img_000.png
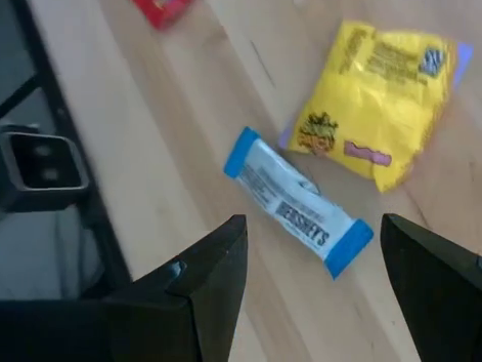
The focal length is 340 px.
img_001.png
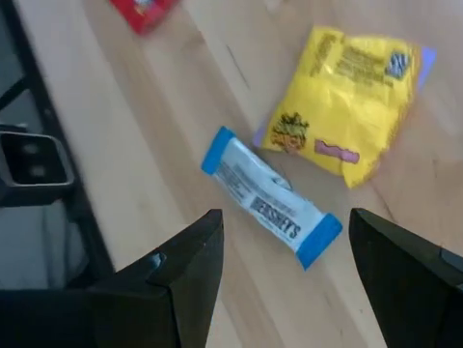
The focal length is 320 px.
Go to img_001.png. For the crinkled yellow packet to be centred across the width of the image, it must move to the left.
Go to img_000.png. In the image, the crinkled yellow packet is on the right.
